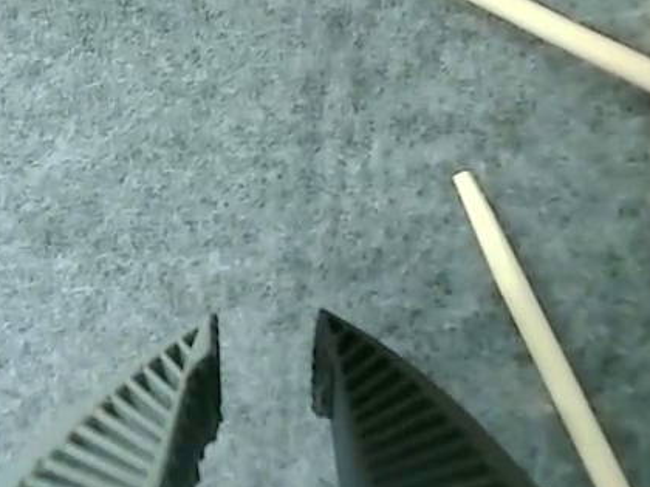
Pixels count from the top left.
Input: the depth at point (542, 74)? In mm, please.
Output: about 158 millimetres
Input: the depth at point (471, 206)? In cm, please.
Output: about 15.6 centimetres
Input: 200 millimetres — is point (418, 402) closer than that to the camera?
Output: yes
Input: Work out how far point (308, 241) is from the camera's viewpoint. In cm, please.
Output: about 16.1 centimetres
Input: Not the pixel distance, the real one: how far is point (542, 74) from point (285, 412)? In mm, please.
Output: about 94 millimetres
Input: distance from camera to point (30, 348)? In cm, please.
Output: about 16.9 centimetres
